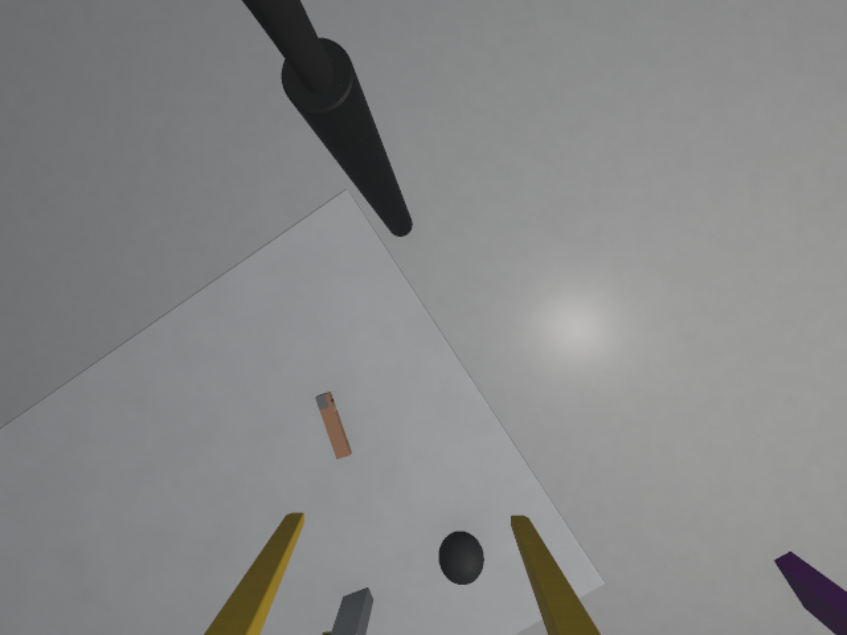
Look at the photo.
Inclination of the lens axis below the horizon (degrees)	86
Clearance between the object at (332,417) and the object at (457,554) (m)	0.159
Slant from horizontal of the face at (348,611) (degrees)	90
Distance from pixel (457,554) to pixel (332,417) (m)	0.224
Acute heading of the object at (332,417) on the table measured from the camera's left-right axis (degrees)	71
